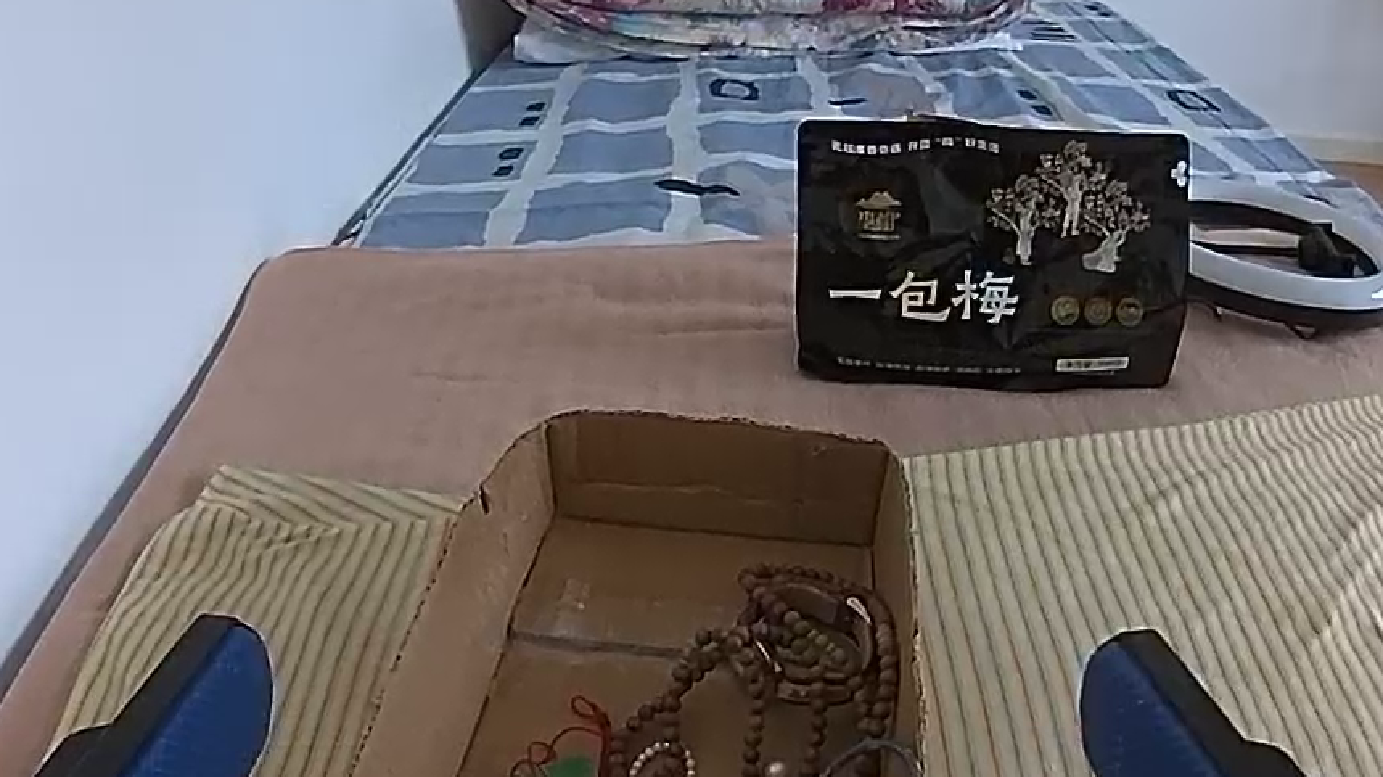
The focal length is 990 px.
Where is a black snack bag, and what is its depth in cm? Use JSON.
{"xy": [993, 261], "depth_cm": 54.8}
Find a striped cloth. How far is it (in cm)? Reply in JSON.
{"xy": [1145, 604], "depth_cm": 40.4}
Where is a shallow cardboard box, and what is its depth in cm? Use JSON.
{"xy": [743, 462], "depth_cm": 44.4}
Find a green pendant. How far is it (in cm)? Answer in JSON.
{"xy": [565, 771], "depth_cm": 34.8}
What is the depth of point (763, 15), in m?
1.24
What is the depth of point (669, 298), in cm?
67.2
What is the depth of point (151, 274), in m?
0.56
